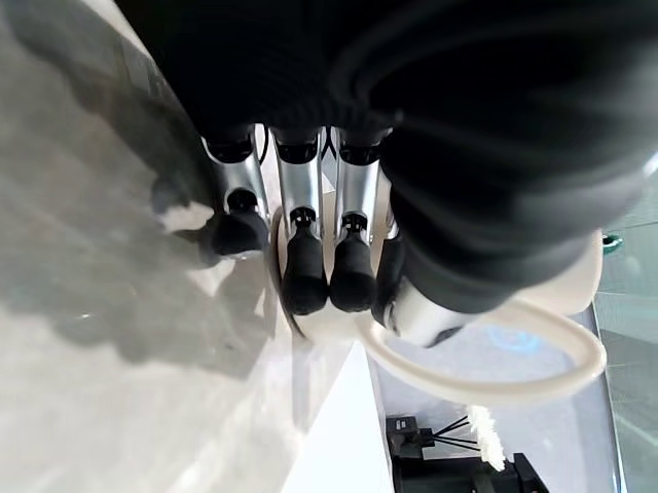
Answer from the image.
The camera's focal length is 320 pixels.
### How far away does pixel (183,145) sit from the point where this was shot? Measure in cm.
10.3 cm

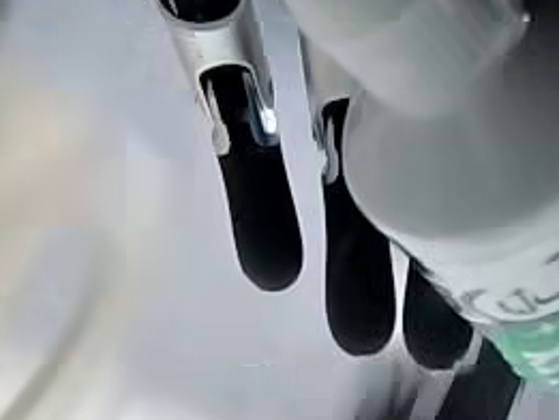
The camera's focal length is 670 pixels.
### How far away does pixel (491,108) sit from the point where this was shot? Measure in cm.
7.6 cm

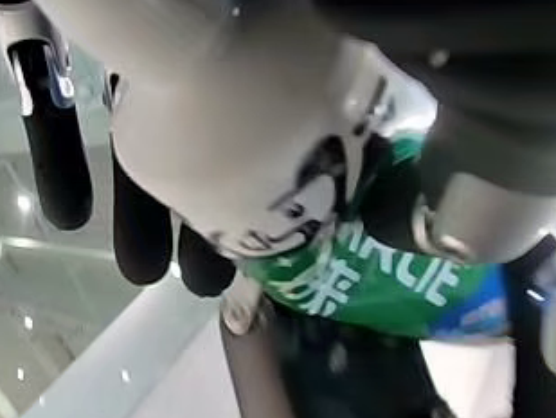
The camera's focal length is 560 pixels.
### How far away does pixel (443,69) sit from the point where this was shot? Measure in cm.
6.8 cm

